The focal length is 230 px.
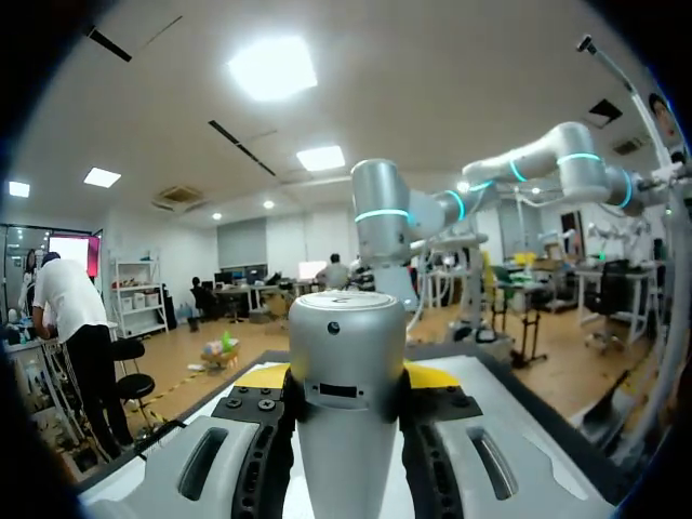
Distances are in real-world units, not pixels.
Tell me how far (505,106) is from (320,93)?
6.475 feet

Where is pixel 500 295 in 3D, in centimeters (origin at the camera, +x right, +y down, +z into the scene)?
(210.7, 39.9, 275.7)

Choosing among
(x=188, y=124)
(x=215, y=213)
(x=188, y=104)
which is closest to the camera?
(x=188, y=104)

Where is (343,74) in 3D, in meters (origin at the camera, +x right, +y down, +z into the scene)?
(-0.072, -1.642, 1.427)

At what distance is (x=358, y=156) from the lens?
3105mm

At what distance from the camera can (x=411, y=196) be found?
1.410ft

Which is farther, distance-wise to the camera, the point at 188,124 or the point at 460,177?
the point at 460,177

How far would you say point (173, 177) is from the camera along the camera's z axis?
251.2 centimetres

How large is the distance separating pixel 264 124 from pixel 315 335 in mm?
2675

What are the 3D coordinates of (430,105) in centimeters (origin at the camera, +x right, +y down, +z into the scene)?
(83.3, -171.2, 186.7)

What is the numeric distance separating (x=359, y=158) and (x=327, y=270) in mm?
2035

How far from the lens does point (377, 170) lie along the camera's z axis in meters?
0.389

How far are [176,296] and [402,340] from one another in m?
5.625

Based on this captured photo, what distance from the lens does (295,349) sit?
8.3cm

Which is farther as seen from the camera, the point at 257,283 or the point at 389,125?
the point at 257,283

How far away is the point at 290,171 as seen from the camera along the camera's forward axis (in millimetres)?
3341

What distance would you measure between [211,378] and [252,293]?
321.8 centimetres

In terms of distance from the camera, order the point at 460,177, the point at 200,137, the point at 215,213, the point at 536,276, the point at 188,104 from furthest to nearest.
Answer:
the point at 215,213 > the point at 460,177 > the point at 536,276 > the point at 200,137 > the point at 188,104

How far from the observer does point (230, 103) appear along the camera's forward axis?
1512 millimetres

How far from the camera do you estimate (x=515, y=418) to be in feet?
0.755

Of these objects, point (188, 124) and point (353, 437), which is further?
point (188, 124)

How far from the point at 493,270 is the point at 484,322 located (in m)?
0.572

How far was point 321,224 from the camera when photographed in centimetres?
497.2
